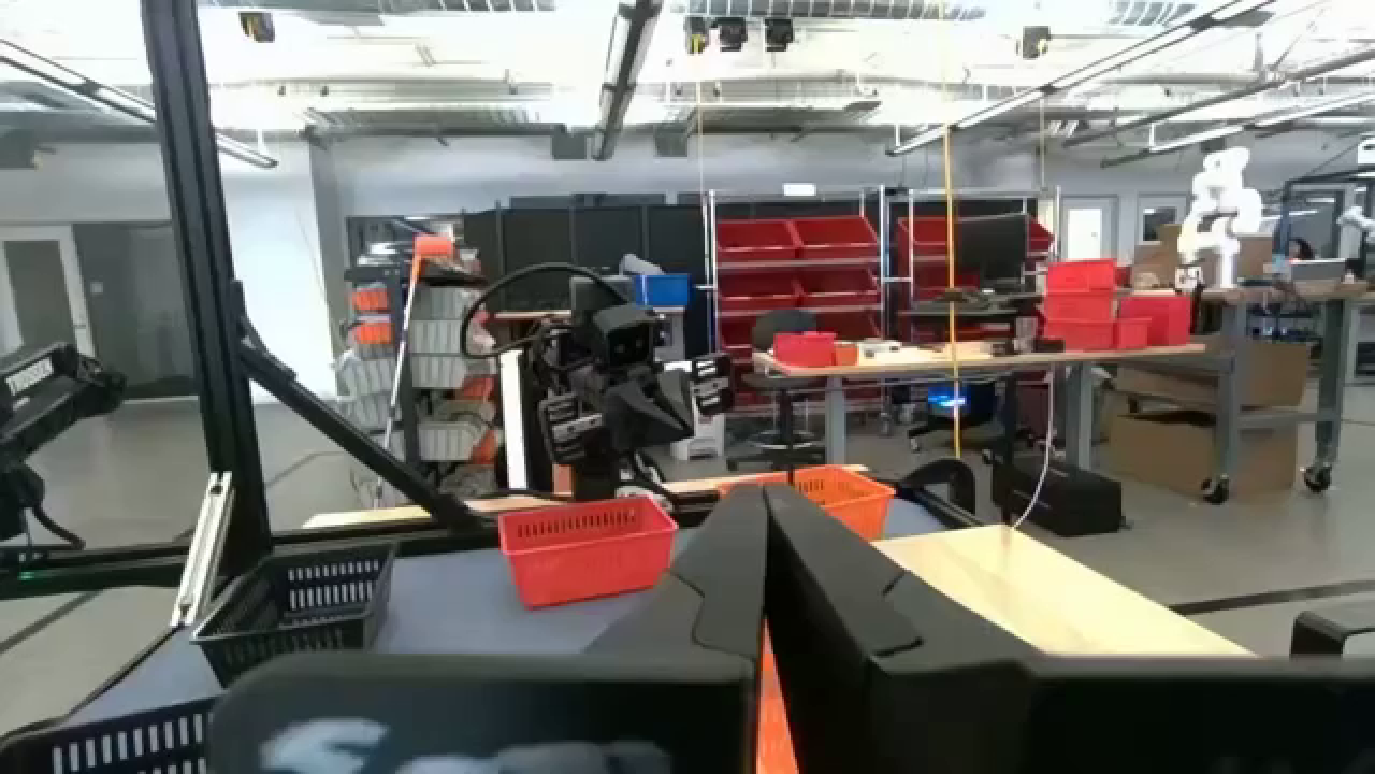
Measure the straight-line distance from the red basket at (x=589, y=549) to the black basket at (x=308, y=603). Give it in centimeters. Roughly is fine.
25 cm.
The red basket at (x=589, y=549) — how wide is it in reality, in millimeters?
135 mm.
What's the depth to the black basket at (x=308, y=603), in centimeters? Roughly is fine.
59 cm.
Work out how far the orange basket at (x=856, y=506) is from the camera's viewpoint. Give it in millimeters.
664 mm.
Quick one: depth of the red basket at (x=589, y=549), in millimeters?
583 mm.
